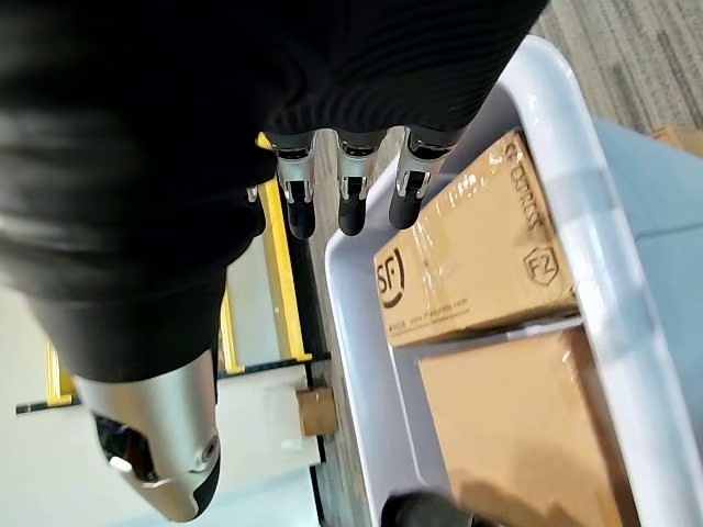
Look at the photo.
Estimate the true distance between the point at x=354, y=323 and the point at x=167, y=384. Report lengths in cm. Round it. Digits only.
40
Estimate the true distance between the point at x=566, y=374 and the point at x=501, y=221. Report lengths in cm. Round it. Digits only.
12
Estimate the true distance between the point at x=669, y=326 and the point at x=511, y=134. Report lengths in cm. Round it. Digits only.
14
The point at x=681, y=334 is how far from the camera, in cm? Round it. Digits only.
19
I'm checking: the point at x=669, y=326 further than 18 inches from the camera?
Nope
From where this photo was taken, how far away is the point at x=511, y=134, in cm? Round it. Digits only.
22
